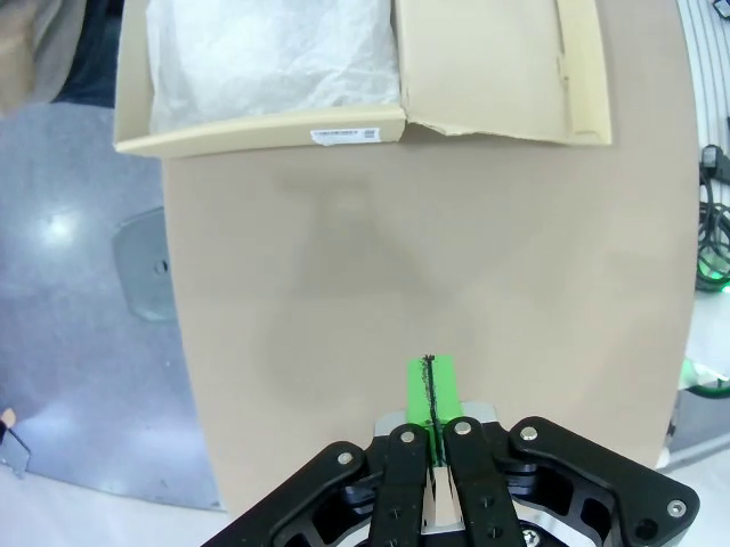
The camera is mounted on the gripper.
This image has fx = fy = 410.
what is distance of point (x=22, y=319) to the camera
135.3 centimeters.

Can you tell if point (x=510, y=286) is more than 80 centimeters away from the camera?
No.

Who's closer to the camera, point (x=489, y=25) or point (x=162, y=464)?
Point (x=489, y=25).

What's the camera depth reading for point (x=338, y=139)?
31.0 centimeters.

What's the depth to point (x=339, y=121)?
25.1 centimeters.

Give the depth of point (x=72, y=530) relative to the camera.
160.6 centimeters.

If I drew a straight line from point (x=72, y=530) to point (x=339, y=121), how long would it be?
263.4 centimeters.

